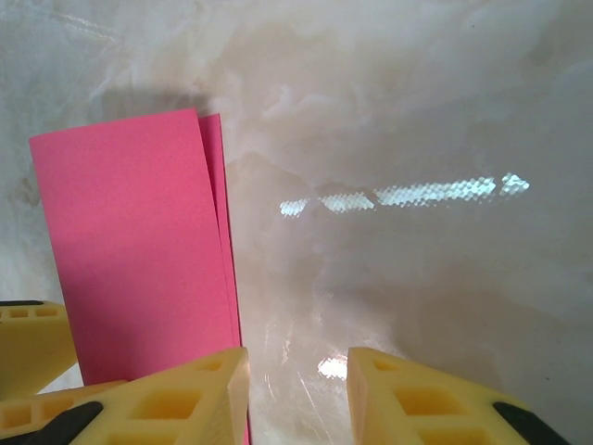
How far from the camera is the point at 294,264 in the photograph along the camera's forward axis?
0.116m

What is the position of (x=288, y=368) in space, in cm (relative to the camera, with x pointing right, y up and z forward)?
(-0.3, -4.8, 12.4)

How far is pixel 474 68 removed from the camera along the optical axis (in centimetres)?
8.0

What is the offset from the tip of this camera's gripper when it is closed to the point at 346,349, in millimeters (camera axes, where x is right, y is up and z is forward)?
(14, -2, 16)

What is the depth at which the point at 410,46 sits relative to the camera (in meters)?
0.087

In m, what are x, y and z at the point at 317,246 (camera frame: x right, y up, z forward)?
(0.006, -0.006, 0.110)

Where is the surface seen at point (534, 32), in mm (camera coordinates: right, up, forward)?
(48, 39, 73)

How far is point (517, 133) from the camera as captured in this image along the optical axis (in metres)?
0.077

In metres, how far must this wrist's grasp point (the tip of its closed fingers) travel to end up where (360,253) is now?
0.034

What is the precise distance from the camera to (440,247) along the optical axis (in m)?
0.089

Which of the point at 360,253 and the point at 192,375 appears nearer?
the point at 192,375

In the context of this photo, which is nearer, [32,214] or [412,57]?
[412,57]

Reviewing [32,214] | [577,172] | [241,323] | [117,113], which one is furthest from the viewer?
[32,214]

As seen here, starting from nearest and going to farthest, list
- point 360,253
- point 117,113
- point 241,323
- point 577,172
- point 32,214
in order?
point 577,172
point 360,253
point 241,323
point 117,113
point 32,214

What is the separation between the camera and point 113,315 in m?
0.145

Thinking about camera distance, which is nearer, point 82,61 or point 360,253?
point 360,253

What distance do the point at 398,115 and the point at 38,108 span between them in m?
0.215

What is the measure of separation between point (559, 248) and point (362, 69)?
62mm

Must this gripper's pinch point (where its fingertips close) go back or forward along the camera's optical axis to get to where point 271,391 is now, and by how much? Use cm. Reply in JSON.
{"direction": "forward", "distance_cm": 3.7}

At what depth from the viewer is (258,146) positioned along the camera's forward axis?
11.8 centimetres

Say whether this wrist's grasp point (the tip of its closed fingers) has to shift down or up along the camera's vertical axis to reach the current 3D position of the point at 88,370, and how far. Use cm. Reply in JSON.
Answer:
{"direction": "down", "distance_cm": 2.5}

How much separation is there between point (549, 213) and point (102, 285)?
0.149 meters

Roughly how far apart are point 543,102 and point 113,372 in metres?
0.171

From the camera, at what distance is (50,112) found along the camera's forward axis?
7.89 inches

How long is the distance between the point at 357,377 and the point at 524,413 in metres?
0.032

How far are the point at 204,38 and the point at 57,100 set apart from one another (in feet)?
0.385

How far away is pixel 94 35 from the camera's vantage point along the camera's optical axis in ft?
0.539
